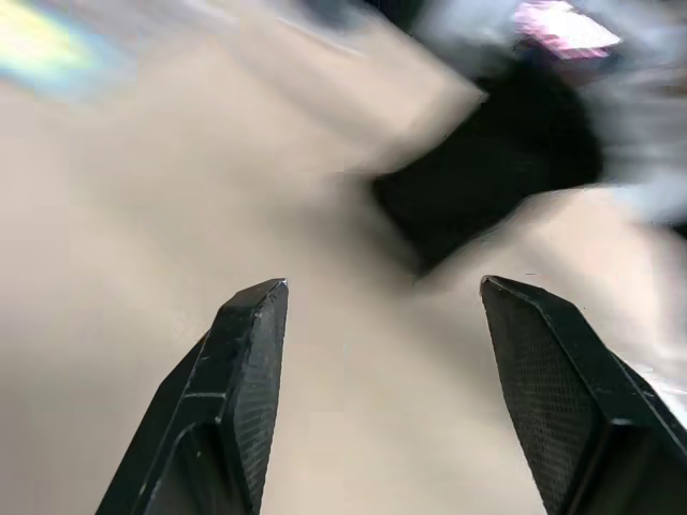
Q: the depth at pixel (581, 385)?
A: around 6.1 cm
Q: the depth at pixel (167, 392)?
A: around 6.3 cm
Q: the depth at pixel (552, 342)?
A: around 7.0 cm
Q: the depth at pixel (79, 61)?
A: around 26.2 cm
